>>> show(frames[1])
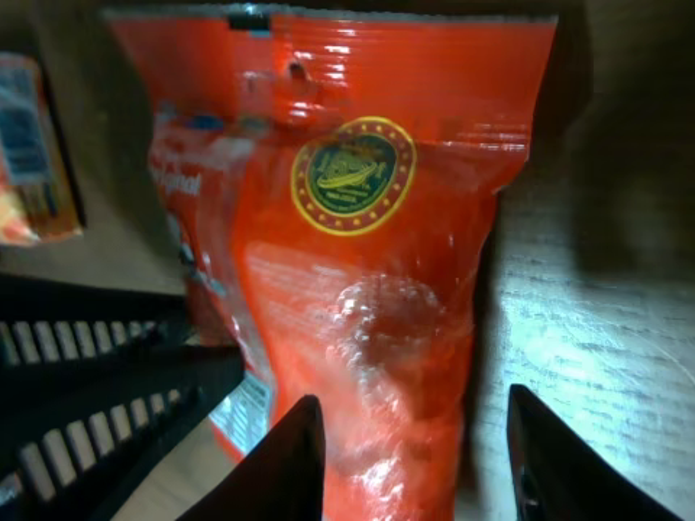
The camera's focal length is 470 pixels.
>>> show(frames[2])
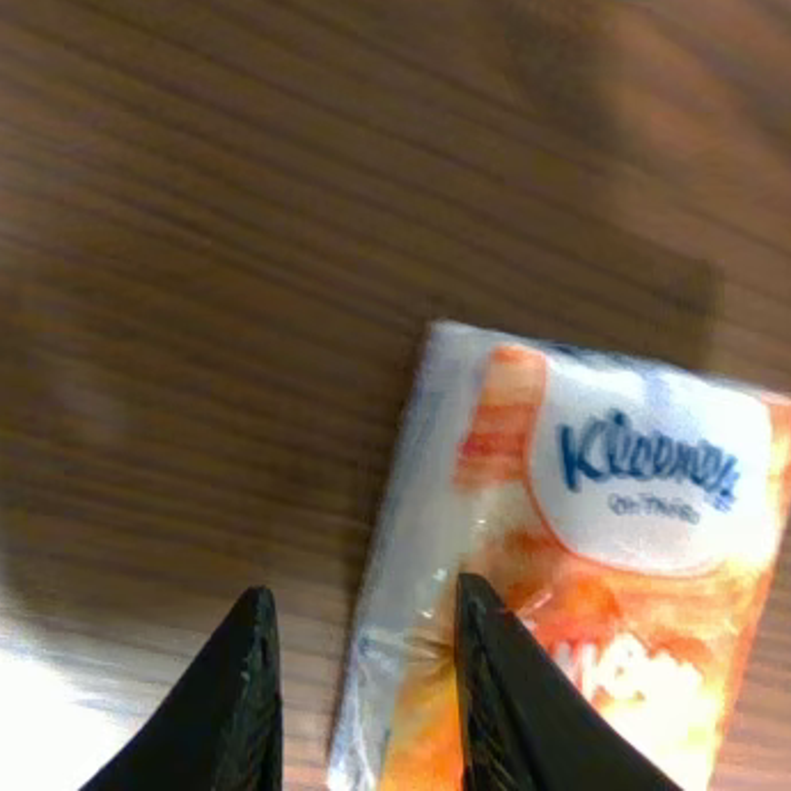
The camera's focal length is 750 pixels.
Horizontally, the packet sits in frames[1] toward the left.
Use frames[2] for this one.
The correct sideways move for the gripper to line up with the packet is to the right.
